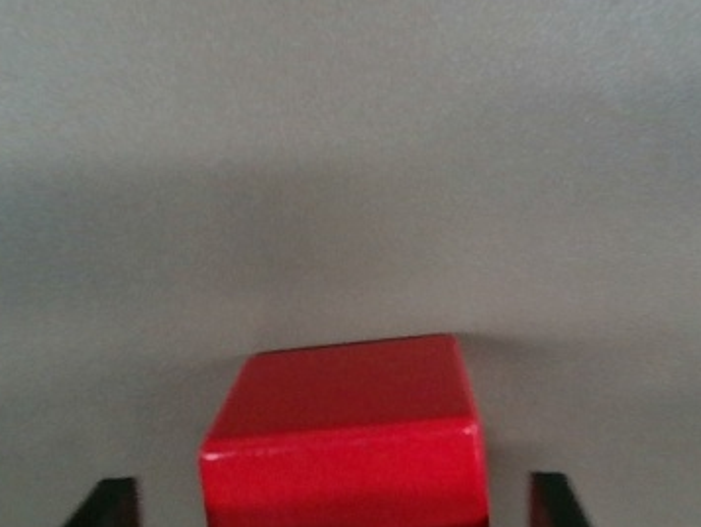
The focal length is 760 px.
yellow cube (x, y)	No yellow cube in this image.
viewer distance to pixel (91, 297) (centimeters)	17.6
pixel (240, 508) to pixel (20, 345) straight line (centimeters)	7.6
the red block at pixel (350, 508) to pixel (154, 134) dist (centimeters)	8.9
